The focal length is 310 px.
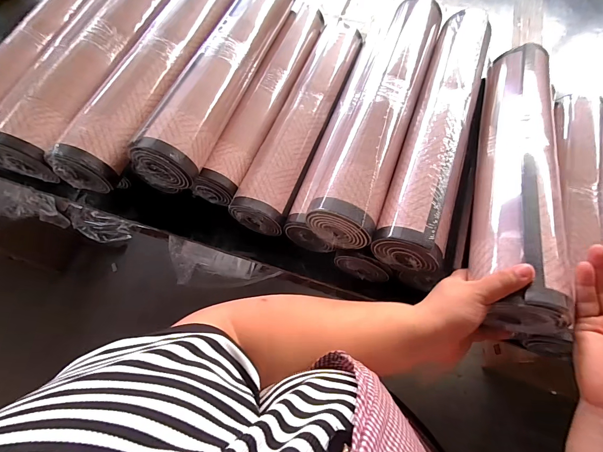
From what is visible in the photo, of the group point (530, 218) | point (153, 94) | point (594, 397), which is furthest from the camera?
point (153, 94)

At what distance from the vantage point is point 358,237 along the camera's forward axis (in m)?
0.41

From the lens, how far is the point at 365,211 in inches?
15.49

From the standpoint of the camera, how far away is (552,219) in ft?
1.19

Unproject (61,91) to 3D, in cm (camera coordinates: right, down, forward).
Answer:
(-35.7, -20.1, 46.6)

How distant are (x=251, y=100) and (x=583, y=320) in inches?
22.08

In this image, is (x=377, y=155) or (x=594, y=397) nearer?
(x=594, y=397)

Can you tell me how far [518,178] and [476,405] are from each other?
1164 millimetres

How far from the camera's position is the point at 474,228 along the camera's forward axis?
0.41 meters

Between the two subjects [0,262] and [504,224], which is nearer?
[504,224]

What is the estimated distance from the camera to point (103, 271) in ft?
4.94

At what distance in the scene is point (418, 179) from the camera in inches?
16.19

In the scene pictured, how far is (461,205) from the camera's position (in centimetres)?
48.1

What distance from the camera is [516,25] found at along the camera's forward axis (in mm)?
806

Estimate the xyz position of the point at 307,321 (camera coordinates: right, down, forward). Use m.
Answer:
(0.006, 0.093, 0.304)

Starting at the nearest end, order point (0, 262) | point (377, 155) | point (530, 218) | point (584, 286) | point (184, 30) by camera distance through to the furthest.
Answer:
point (584, 286) < point (530, 218) < point (377, 155) < point (184, 30) < point (0, 262)

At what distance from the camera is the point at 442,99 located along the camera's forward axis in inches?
19.84

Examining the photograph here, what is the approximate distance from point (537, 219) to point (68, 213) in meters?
1.29

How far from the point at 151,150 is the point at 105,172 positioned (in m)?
0.08

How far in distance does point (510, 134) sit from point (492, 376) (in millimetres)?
1080

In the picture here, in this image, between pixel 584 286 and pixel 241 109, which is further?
pixel 241 109

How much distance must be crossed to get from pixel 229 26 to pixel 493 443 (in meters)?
1.55

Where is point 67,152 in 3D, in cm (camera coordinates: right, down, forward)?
(-30.3, -9.5, 40.5)
